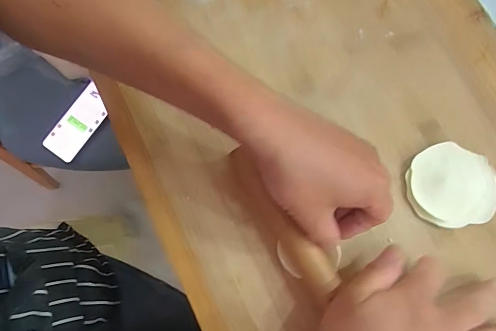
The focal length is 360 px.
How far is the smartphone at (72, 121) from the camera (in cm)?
66.2
